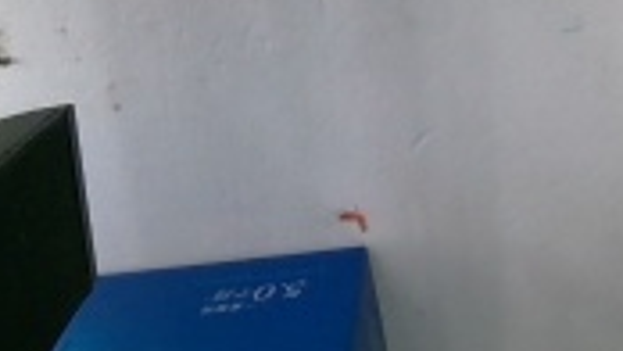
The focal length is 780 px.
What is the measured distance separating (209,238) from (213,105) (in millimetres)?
50

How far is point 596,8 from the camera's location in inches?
9.65

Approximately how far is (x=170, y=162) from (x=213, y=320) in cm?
6.2

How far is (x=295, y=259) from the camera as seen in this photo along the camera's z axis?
0.282 meters

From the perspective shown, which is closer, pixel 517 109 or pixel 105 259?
pixel 517 109

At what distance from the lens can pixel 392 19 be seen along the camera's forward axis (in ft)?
0.837

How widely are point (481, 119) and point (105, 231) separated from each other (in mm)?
143

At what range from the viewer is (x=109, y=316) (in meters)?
0.272

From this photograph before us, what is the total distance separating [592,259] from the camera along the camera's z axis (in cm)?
27.6

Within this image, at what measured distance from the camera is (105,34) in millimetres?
270

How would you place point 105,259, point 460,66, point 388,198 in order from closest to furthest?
point 460,66
point 388,198
point 105,259

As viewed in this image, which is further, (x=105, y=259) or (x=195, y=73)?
(x=105, y=259)

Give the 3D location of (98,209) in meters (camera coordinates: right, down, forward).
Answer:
(-0.077, 0.012, 0.294)

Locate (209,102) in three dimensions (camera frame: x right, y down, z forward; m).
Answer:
(-0.035, -0.026, 0.274)

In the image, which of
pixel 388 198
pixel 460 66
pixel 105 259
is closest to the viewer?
pixel 460 66

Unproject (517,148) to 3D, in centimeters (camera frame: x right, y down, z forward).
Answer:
(7.2, -0.9, 26.5)

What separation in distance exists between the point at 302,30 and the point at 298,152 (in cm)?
4.3

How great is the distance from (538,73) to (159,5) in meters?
0.130

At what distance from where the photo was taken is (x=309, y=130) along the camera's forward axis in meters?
0.273

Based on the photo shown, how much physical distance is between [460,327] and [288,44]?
0.403 ft

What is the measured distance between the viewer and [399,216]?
28.0 centimetres

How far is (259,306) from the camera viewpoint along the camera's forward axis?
0.256 m
